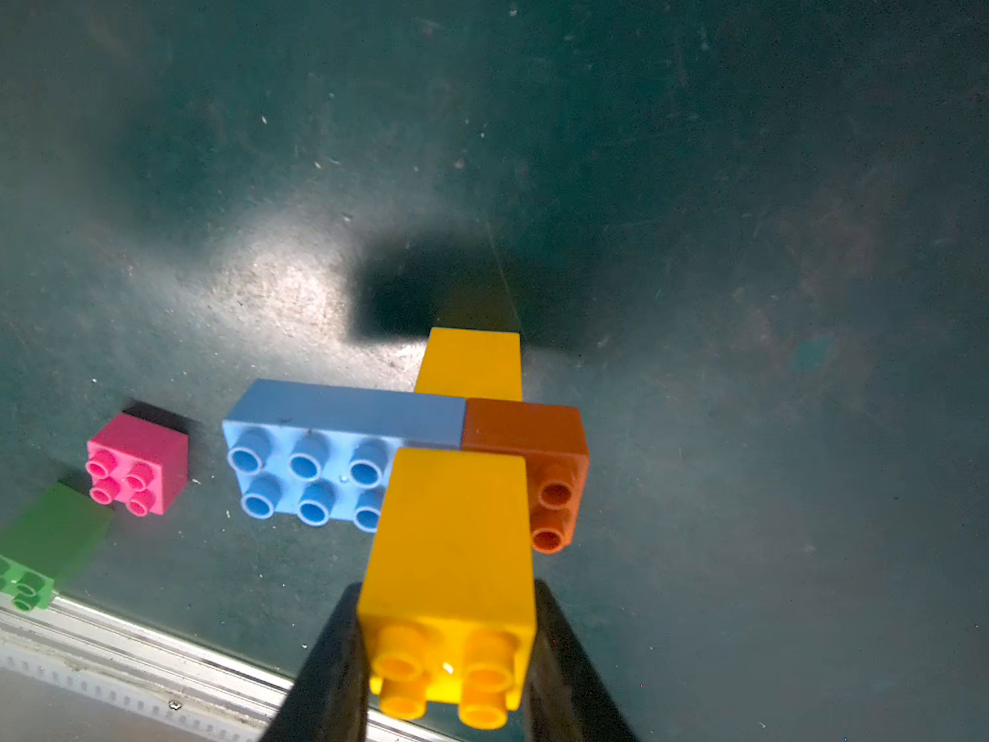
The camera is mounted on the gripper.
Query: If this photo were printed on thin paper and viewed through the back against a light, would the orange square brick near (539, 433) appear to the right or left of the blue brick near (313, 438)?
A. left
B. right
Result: A
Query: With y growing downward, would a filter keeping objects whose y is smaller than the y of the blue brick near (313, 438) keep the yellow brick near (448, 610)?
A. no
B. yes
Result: A
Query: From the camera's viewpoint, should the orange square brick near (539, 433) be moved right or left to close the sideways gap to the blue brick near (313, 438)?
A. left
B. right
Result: A
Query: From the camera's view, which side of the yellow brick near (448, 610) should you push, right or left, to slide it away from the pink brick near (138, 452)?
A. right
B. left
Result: B
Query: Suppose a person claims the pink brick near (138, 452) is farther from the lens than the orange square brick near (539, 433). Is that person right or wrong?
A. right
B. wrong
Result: A
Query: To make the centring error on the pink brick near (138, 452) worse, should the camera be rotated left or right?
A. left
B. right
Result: B
